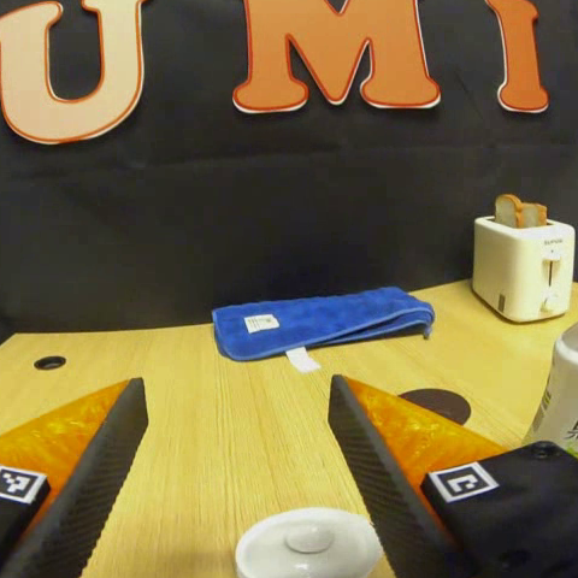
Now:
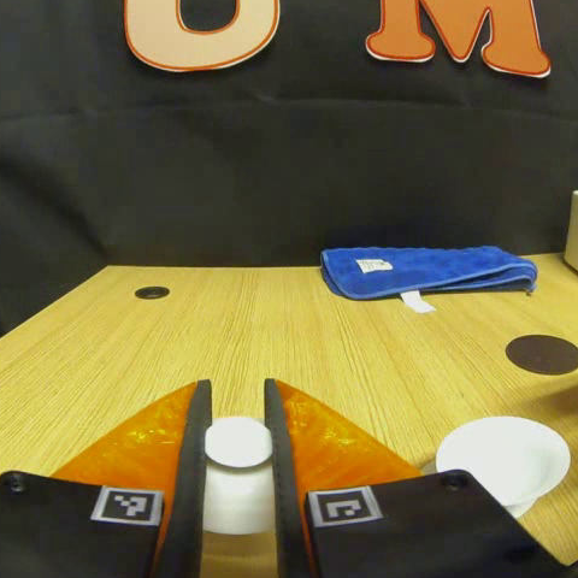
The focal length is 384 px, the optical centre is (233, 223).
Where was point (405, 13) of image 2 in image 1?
[274, 58]
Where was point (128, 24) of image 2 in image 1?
[3, 95]
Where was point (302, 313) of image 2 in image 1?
[186, 379]
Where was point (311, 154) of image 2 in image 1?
[186, 216]
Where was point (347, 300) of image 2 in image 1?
[232, 362]
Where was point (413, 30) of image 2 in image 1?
[283, 76]
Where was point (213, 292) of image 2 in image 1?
[106, 359]
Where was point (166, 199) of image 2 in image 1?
[55, 268]
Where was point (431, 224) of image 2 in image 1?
[321, 272]
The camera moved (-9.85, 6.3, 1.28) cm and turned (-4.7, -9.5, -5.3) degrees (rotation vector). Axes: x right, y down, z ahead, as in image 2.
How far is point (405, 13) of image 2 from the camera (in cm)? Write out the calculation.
Same point in image 1: (274, 58)
Lens distortion: too large to triangulate
Depth by eye: about 49.9 cm
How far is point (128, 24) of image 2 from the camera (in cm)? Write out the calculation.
Same point in image 1: (3, 95)
Lens distortion: too large to triangulate
Depth by eye: about 57.3 cm
